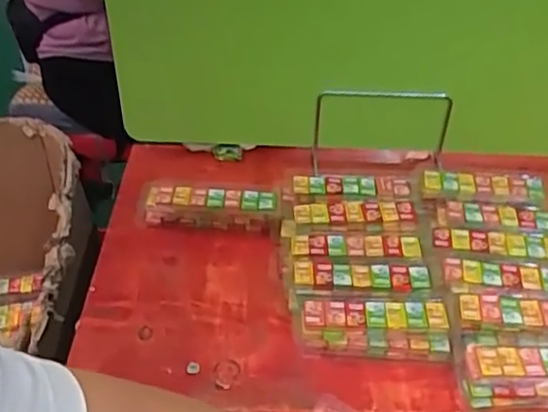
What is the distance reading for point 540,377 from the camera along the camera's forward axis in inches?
19.94

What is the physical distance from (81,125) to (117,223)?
714 mm

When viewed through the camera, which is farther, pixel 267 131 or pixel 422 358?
pixel 267 131

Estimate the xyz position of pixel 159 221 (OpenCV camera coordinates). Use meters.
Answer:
(-0.119, 0.016, 0.669)

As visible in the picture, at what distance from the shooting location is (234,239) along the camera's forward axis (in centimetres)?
66.1

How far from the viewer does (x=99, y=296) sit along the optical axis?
0.60 m

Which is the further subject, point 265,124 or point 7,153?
point 7,153

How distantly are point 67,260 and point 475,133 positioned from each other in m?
0.50

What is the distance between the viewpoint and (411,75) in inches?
25.76

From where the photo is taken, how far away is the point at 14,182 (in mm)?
905

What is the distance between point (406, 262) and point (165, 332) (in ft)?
0.74

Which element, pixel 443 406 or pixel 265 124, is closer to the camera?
pixel 443 406

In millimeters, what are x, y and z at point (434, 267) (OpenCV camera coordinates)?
(147, 56, 590)

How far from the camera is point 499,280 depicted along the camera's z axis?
57.5cm

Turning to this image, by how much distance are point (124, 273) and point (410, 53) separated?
13.41 inches

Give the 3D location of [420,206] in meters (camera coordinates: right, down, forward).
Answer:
(0.154, 0.001, 0.677)

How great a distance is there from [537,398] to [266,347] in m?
0.23

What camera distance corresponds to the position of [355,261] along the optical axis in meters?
0.59

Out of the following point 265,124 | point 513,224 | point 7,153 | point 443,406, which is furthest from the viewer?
point 7,153

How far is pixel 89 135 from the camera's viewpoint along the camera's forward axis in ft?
4.40

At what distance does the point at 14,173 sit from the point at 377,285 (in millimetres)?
573

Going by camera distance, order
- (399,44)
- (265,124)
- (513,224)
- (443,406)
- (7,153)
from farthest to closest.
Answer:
(7,153) > (265,124) > (513,224) > (399,44) > (443,406)

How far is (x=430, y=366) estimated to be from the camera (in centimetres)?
54.1
